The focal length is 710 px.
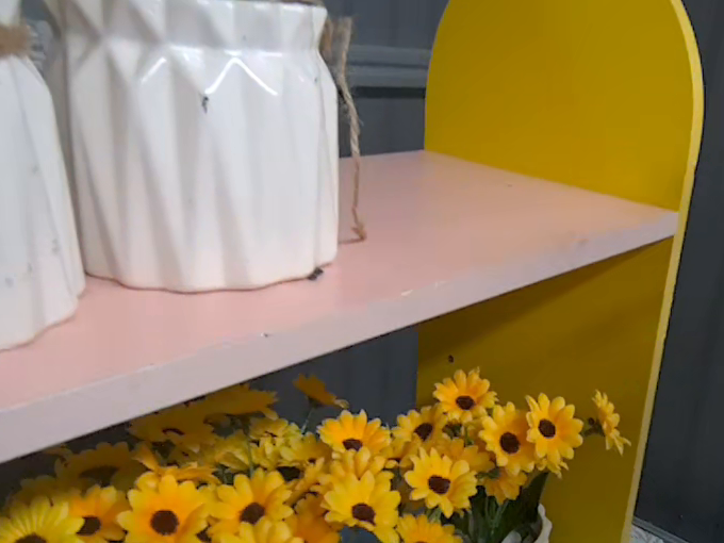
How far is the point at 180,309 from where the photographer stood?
0.23 meters

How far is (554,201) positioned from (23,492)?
28.7cm

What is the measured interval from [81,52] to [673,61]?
0.922 ft

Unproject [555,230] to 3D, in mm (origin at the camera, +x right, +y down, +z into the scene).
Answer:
(94, -18, 335)

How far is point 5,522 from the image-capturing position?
0.31 metres

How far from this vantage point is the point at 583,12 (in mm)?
410

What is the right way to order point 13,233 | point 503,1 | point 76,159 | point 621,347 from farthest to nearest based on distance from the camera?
point 503,1 → point 621,347 → point 76,159 → point 13,233

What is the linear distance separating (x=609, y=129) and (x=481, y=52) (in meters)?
0.11

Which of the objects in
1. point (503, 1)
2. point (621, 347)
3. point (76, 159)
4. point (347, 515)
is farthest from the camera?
point (503, 1)

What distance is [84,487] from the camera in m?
0.34

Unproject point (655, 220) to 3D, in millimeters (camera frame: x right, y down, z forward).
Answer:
(157, -25, 365)

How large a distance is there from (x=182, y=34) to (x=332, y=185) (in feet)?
0.21

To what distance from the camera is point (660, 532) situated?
2.685 ft

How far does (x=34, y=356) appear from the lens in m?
0.20

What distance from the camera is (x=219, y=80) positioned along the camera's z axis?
23.2 centimetres

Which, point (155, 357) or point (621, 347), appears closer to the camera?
point (155, 357)

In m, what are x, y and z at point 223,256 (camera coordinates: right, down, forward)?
(-0.041, -0.003, 0.243)

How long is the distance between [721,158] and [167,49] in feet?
2.10

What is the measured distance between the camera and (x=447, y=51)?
49.7 centimetres

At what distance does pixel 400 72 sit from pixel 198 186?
52.6 centimetres

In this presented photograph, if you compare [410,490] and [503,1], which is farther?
[503,1]

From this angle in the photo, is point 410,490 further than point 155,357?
Yes

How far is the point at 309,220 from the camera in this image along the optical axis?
0.846 feet
